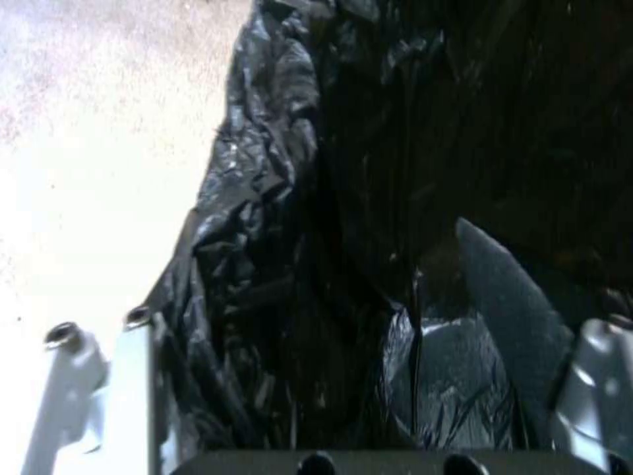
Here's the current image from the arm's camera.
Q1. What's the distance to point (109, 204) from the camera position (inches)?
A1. roughly 14.4 in

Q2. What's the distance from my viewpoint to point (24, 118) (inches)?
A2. roughly 16.5 in

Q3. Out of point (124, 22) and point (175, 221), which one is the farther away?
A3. point (124, 22)

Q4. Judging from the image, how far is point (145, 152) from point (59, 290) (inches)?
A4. roughly 5.6 in

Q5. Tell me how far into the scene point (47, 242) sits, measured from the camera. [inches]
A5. roughly 14.1 in

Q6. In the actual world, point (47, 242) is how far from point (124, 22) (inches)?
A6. roughly 9.9 in

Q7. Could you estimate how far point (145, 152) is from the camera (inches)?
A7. roughly 15.0 in

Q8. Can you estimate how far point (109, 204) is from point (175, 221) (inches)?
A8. roughly 3.3 in

